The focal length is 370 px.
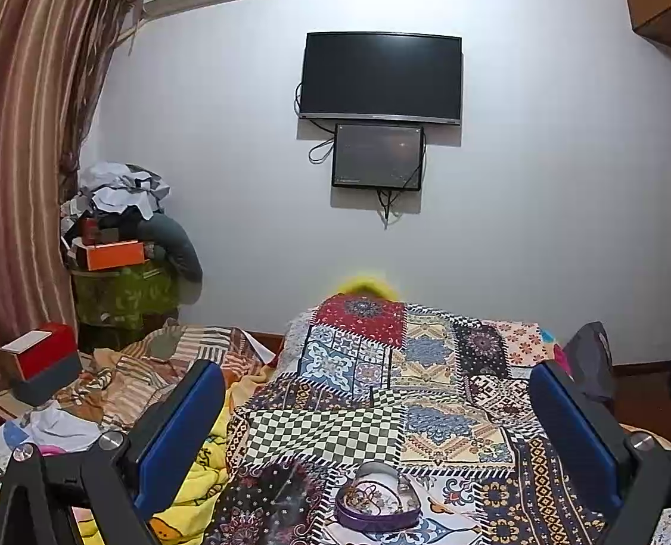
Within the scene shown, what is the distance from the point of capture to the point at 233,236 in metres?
1.808

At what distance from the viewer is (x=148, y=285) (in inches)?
62.98

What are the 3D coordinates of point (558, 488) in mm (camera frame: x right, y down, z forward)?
(307, 316, 384)

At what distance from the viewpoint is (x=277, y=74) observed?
1.599m

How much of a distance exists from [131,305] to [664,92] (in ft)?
9.844

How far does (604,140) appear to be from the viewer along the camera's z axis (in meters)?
1.382

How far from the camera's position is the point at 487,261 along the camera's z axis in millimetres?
1630

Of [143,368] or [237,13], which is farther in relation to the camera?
[237,13]

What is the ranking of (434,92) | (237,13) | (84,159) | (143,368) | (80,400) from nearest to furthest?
(80,400)
(143,368)
(434,92)
(237,13)
(84,159)

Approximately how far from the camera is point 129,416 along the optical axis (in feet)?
2.391

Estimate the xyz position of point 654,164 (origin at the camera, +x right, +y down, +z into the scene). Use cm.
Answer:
(168.8, -57.7, 133.9)

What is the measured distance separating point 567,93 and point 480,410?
5.268 feet

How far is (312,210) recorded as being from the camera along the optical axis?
1717mm

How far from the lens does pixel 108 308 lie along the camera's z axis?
148.5 cm

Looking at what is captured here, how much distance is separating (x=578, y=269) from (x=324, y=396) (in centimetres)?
150.6

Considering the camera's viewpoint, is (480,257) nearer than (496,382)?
No

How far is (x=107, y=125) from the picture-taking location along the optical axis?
180.1 cm

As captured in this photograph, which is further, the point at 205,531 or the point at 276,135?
the point at 276,135

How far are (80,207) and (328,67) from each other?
4.723 ft

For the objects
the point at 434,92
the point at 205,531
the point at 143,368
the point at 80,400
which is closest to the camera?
the point at 205,531

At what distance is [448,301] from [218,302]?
1.194 metres

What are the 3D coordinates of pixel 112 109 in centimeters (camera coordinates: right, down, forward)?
(-139.7, -96.5, 177.6)

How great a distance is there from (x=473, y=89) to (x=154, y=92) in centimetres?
171.5
